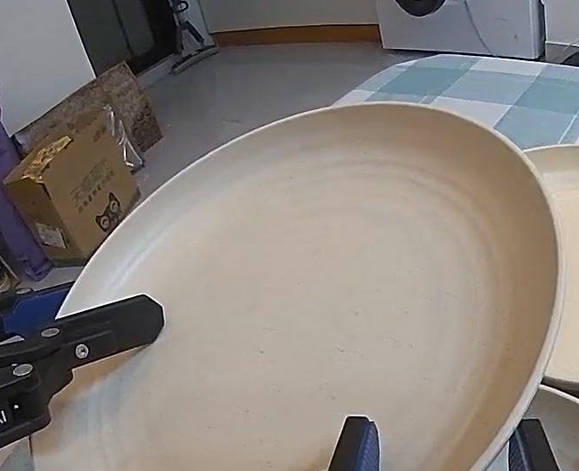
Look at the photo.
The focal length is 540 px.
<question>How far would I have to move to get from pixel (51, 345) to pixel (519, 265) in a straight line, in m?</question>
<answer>0.152 m</answer>
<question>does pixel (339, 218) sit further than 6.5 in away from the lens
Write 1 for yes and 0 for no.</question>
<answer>1</answer>
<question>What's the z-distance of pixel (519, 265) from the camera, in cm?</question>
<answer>14.7 cm</answer>
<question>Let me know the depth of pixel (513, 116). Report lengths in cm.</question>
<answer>43.2 cm</answer>
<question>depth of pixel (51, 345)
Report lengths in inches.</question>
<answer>6.5 in</answer>
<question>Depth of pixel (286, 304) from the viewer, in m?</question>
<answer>0.193 m</answer>
